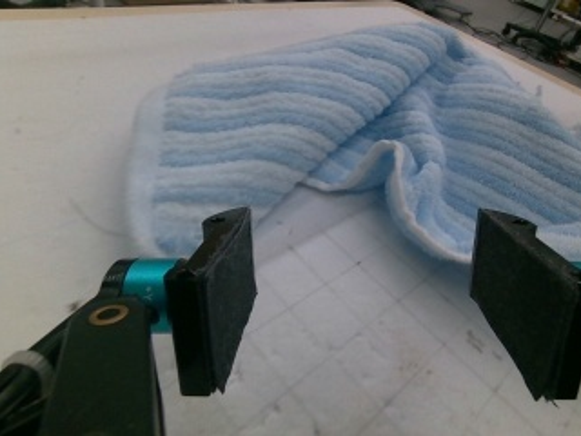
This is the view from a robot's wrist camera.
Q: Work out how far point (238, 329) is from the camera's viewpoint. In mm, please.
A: 86 mm.
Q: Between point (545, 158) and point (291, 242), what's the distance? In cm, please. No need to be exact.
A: 14 cm.
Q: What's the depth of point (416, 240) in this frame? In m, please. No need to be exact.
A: 0.17 m.
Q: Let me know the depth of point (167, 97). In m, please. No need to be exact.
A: 0.18 m.
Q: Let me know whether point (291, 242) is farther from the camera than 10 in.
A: No.
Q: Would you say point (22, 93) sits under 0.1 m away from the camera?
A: No.
